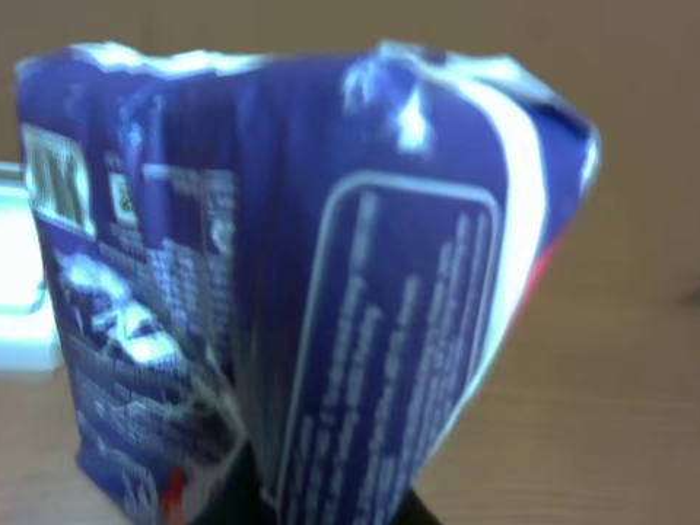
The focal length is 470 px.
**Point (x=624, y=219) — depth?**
Roughly 21 inches.

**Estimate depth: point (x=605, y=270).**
Roughly 24 inches.

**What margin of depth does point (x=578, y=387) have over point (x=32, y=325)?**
Roughly 8 inches.

